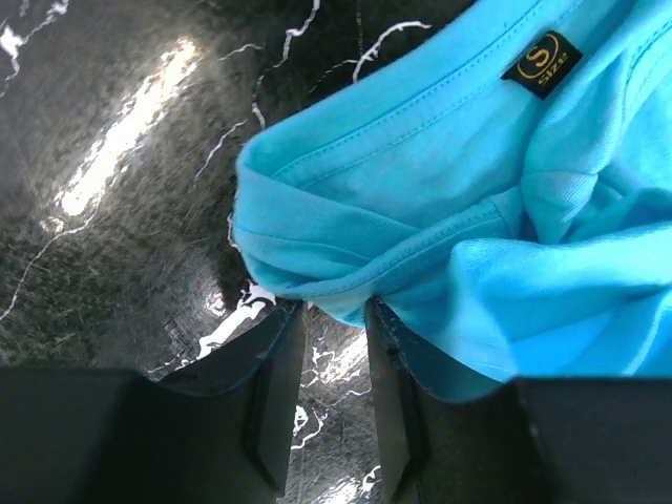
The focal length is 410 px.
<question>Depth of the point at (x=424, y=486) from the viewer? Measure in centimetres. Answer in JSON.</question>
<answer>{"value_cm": 6.1}</answer>
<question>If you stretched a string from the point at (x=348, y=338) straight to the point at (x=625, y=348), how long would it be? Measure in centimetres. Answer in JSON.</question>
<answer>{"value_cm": 9.8}</answer>
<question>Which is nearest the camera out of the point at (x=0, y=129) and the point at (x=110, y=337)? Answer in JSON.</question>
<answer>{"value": "point at (x=0, y=129)"}</answer>
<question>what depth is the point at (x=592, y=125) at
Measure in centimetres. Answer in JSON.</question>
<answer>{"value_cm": 11.8}</answer>
